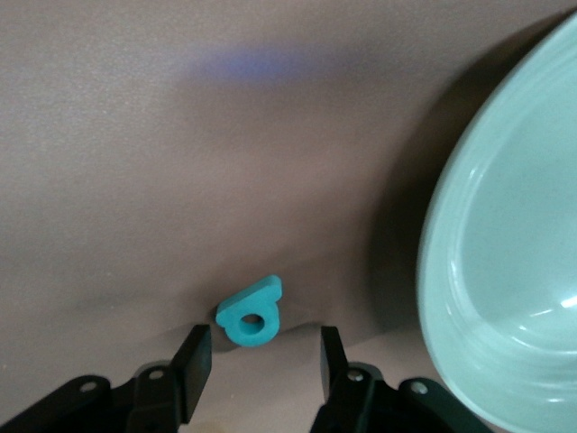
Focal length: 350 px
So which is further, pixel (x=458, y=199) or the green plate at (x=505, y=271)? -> the green plate at (x=505, y=271)
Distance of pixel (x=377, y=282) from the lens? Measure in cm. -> approx. 15.4 cm
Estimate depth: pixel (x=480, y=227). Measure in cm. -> approx. 14.2 cm
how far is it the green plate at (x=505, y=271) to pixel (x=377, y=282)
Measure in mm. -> approx. 56 mm
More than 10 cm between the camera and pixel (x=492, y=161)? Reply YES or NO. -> YES
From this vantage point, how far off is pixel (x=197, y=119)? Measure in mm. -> approx. 127 mm
